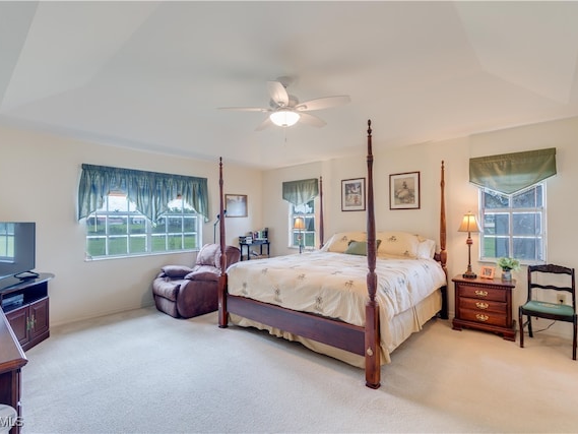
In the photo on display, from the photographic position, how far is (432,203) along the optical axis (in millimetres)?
4327

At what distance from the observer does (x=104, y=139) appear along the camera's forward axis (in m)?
3.92

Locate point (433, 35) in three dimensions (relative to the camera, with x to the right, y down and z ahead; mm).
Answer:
(1048, -1328, 2247)

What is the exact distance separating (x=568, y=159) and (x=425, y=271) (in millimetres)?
1954

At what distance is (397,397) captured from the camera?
2252mm

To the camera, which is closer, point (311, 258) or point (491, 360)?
point (491, 360)

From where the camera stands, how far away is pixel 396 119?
12.3 ft

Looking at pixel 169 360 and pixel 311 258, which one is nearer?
pixel 169 360

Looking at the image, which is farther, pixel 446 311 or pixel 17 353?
pixel 446 311

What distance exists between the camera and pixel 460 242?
4.07 m

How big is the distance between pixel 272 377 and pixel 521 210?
11.4 feet

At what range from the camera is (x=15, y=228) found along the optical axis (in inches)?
120

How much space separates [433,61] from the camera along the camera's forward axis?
260 cm

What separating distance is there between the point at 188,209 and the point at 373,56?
12.5ft

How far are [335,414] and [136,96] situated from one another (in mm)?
3416

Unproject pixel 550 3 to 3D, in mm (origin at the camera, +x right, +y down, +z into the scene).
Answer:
(1587, -1300, 1903)

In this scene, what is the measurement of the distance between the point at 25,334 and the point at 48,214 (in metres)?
1.45

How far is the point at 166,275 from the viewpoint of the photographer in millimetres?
4481

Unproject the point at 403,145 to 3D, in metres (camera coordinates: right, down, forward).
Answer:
(1.69, -1.05, 4.54)

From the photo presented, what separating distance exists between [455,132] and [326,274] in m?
2.63

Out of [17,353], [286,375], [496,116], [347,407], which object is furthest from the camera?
[496,116]

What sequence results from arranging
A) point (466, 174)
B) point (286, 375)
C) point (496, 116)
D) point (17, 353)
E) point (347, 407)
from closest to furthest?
point (17, 353), point (347, 407), point (286, 375), point (496, 116), point (466, 174)

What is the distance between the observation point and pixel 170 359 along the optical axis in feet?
9.13
